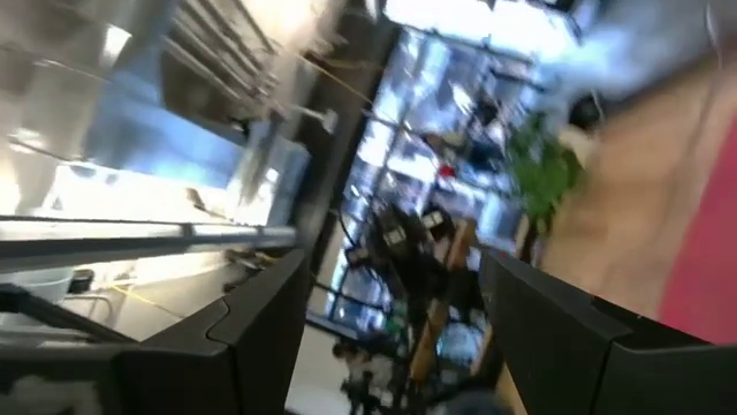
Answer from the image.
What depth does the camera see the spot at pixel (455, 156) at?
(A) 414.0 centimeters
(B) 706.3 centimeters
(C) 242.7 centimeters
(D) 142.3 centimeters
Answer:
(A) 414.0 centimeters
